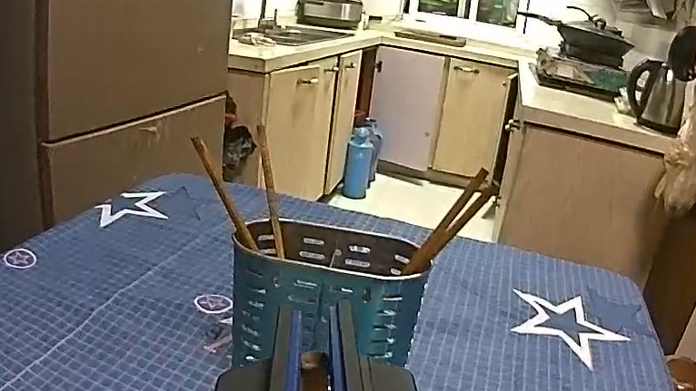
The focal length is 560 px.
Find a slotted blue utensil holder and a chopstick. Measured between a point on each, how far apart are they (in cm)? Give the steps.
Slotted blue utensil holder: at (279, 285), depth ≈ 41.3 cm
Chopstick: at (239, 224), depth ≈ 44.0 cm
Gap in the image plane ≈ 5.4 cm
Depth gap = 44.0 − 41.3 = 2.7 cm
Total distance = √(gap in the image plane² + depth gap²) = √(5.4² + 2.7²) = 6.0 cm
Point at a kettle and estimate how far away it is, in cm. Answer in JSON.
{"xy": [658, 101], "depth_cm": 146.9}
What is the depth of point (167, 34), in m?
1.126
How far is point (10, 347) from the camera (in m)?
0.462
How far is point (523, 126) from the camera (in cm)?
153.5
